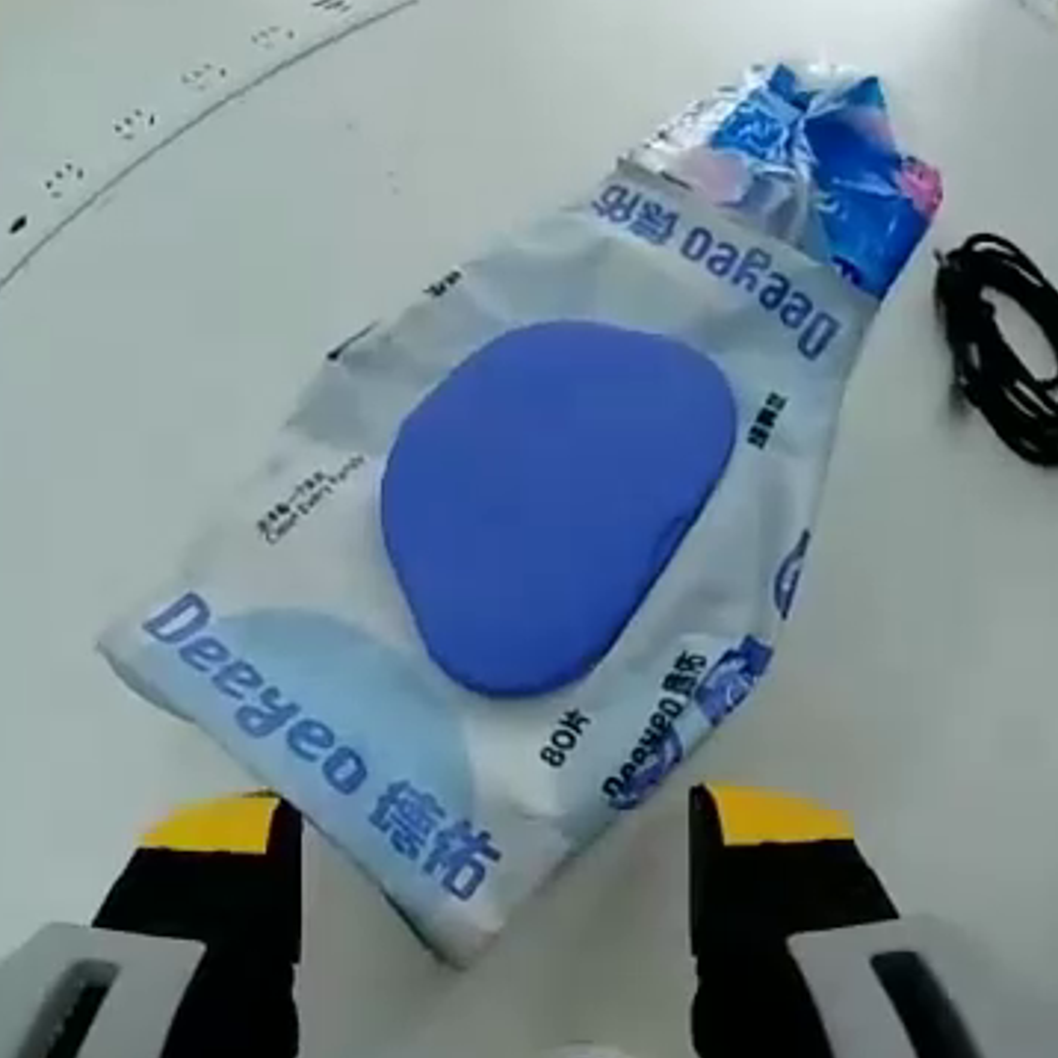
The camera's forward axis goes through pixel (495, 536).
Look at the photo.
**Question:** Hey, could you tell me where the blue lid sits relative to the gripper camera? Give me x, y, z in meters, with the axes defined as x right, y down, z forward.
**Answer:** (0.014, -0.011, 0.156)

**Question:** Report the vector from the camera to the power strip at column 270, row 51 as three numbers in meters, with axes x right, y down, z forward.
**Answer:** (-0.111, -0.231, 0.229)

